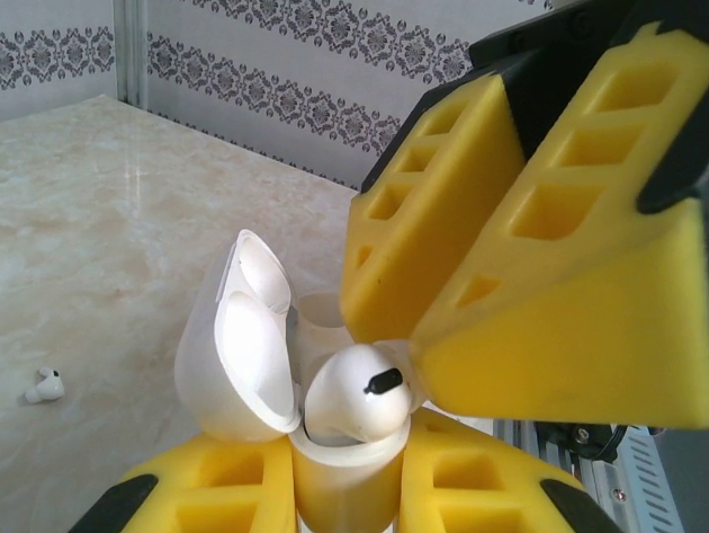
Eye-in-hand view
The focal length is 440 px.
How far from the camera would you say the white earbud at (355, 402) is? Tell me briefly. The depth of the white earbud at (355, 402) is 63 millimetres.
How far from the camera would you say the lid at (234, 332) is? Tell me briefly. The depth of the lid at (234, 332) is 72 millimetres.
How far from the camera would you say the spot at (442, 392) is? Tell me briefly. The depth of the spot at (442, 392) is 67 millimetres.
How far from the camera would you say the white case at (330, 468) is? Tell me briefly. The depth of the white case at (330, 468) is 66 millimetres.
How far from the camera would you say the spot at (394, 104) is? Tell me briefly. The depth of the spot at (394, 104) is 694 millimetres.
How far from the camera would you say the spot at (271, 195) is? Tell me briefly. The depth of the spot at (271, 195) is 619 millimetres.
